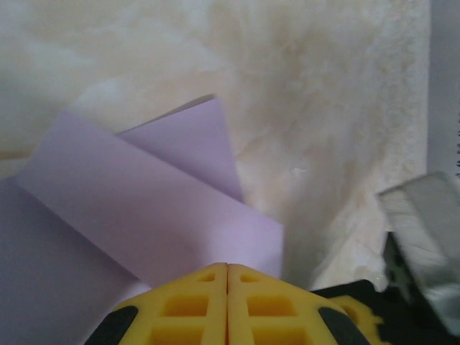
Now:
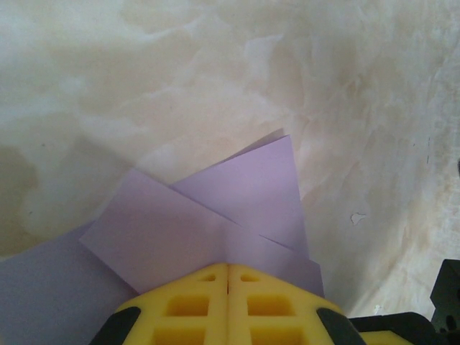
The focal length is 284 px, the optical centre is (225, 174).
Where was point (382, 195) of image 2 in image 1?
[320, 153]
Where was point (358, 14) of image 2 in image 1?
out of view
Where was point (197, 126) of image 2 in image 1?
[140, 65]
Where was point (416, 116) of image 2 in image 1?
[350, 85]
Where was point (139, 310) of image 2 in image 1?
on the gripper
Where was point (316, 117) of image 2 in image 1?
[255, 73]
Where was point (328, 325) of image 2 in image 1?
on the gripper
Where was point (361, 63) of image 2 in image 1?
[296, 29]
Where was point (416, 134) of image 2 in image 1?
[350, 102]
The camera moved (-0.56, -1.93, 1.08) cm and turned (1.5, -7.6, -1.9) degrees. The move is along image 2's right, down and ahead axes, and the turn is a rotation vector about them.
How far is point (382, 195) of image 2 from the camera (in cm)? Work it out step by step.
Match in image 1: (320, 153)
Lens distortion: small
With the camera's turn undone = (320, 153) rotated by (-1.5, 7.6, 1.9) degrees = (364, 163)
Shift in y = 163 - 195 = -32 px
Pixels from centre = 163 - 174 = -11 px
Depth = (focal length * move down - pixels from centre * move ahead) / shift = (284 * (-1.93) - (-11) * 1.08) / (-32) = (-548.12 - (-11.88)) / (-32) = -536.24 / (-32) = 16.8 cm
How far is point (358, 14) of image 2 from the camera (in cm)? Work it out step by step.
Match in image 1: out of view, so can't triangulate
Depth: about 13.7 cm
